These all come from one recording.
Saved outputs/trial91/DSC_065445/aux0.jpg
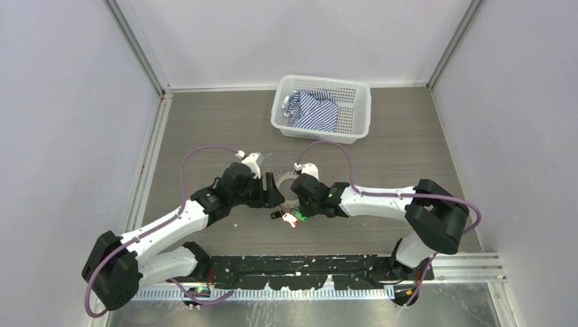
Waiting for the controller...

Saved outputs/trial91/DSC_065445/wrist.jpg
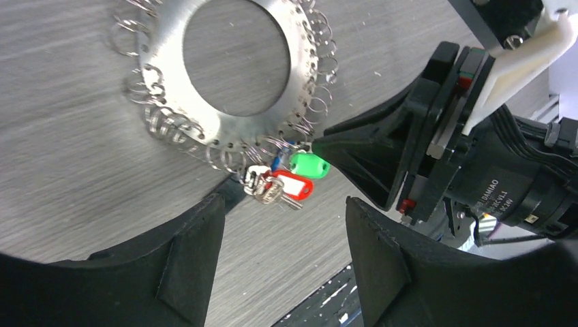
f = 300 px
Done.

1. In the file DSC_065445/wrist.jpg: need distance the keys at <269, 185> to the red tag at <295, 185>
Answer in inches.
Approximately 0.9in.
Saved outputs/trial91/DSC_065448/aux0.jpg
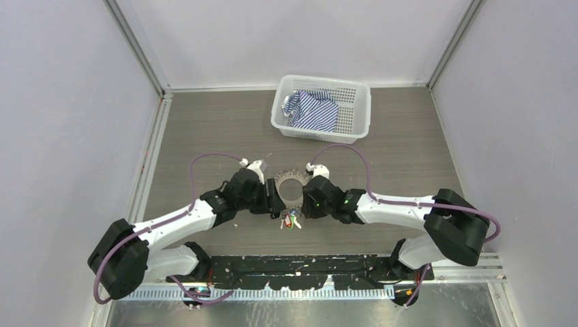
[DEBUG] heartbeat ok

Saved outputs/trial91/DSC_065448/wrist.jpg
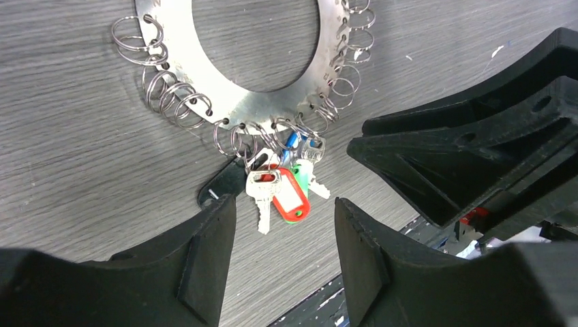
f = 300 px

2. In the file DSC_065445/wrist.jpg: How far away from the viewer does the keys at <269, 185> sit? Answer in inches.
The depth is 9.7in.
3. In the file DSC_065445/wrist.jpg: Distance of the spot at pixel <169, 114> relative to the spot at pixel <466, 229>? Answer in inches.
I'd say 17.2in.
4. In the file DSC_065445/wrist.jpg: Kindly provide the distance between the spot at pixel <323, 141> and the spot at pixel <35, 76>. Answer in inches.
Close to 7.2in.
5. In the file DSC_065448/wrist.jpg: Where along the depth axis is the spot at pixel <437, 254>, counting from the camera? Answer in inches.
Around 2.8in.
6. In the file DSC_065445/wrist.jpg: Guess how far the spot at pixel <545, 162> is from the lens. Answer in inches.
It's roughly 5.6in from the lens.
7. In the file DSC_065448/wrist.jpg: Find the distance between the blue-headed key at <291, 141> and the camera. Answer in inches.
I'd say 8.4in.
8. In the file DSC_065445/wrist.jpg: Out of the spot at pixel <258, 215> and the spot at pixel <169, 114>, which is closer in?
That's the spot at pixel <169, 114>.
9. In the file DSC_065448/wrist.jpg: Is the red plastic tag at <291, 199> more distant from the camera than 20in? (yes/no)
no
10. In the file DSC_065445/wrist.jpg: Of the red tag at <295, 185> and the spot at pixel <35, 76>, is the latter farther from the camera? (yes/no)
no
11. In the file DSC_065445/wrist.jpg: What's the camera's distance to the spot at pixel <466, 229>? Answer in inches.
That's 17.0in.
